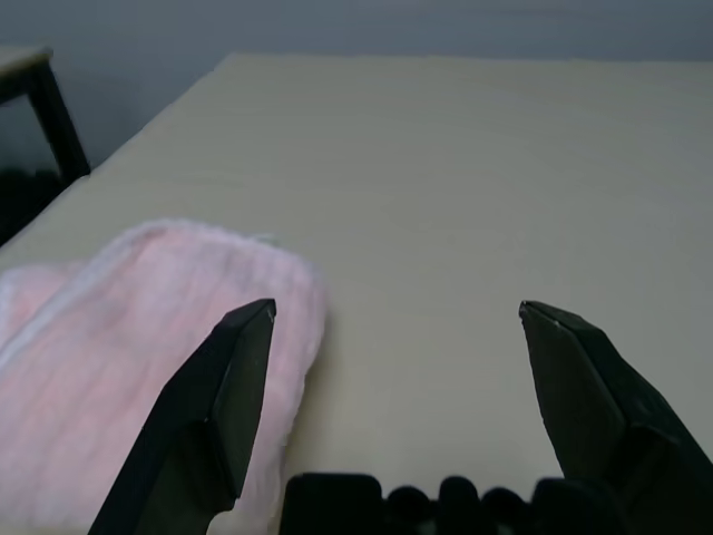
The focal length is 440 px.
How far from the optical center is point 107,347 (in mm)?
178

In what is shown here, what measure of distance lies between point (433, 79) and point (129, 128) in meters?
1.106

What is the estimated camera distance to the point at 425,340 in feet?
0.974

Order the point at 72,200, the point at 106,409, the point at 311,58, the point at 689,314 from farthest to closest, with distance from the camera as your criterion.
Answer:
the point at 311,58 → the point at 72,200 → the point at 689,314 → the point at 106,409

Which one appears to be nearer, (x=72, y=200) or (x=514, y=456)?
(x=514, y=456)

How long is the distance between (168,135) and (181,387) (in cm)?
58.7

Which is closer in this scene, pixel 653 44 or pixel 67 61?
pixel 653 44

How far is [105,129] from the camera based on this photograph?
1448mm

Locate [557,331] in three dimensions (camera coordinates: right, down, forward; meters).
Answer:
(0.045, 0.014, 0.097)

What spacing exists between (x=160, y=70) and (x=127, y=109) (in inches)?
8.29

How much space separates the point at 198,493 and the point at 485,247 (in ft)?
1.099

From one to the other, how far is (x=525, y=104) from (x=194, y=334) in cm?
63.9

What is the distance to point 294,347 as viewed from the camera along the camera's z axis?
0.214m

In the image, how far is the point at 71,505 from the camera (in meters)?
0.153

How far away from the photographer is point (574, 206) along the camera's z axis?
16.90 inches

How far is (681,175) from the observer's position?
0.478 m

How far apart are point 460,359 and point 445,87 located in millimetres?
586

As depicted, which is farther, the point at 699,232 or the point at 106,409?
the point at 699,232

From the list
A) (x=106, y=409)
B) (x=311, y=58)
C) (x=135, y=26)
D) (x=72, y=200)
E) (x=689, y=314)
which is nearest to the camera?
(x=106, y=409)

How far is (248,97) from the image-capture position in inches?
27.86

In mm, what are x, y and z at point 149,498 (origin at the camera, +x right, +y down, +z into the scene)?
(-30, 33, 63)

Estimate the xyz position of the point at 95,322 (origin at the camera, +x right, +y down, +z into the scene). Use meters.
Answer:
(-0.112, 0.022, 0.185)

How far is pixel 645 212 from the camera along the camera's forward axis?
16.55 inches
